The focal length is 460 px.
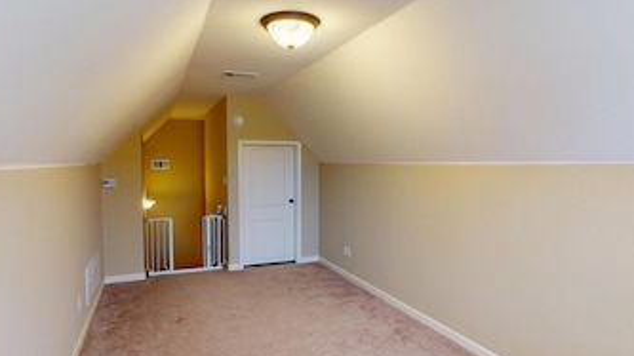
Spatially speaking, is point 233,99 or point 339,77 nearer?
point 339,77

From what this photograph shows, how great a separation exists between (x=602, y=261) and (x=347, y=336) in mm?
1966

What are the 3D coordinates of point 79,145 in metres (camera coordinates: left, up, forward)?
(1.49, 0.20, 2.84)

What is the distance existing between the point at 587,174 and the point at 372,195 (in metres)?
2.52

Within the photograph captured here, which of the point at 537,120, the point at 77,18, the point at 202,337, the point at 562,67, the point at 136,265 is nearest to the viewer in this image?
the point at 77,18

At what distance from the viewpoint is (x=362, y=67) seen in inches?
131

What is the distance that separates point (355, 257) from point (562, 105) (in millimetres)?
3345

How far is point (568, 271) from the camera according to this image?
8.80ft

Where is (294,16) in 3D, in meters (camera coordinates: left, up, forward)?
(0.13, 0.92, 2.62)

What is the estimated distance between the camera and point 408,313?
166 inches

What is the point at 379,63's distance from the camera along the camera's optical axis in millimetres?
3134

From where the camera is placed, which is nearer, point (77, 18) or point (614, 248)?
point (77, 18)

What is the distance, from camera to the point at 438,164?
12.5ft

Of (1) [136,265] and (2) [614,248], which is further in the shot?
(1) [136,265]

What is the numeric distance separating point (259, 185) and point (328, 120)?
1744 millimetres

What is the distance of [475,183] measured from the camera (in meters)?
3.41

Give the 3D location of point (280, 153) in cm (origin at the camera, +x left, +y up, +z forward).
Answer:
(49, 33, 616)

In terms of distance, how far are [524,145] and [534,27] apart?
3.11ft

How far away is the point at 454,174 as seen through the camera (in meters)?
3.64

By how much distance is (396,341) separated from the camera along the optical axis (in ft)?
11.8

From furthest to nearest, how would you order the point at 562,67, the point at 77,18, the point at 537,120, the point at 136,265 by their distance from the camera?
the point at 136,265 > the point at 537,120 > the point at 562,67 > the point at 77,18

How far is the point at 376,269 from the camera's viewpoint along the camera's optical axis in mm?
4825

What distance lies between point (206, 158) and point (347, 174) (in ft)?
11.2
